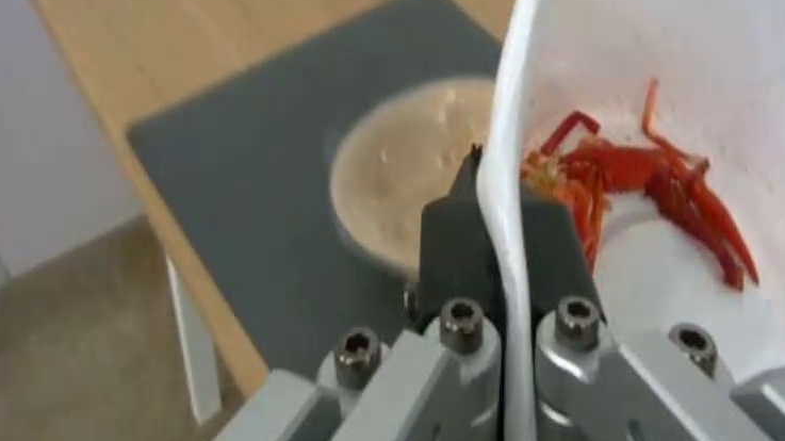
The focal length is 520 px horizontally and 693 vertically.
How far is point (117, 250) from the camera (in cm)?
119.0
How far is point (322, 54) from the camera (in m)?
0.569
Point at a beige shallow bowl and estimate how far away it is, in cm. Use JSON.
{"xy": [402, 154], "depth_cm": 44.0}
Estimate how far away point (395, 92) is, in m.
0.554
